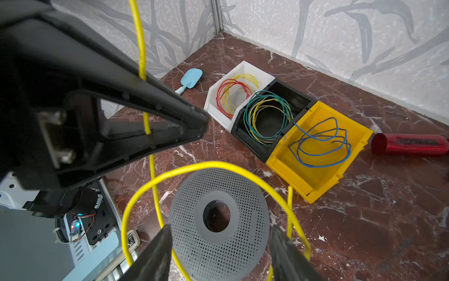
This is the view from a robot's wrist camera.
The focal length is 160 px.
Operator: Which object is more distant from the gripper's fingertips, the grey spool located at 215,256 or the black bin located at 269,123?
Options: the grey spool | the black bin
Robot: the black bin
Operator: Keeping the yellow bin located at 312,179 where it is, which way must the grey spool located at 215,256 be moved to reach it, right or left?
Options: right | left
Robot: right
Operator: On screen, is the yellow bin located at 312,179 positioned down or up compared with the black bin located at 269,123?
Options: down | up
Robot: down
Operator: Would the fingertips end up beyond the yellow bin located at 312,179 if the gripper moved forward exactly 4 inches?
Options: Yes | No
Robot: No
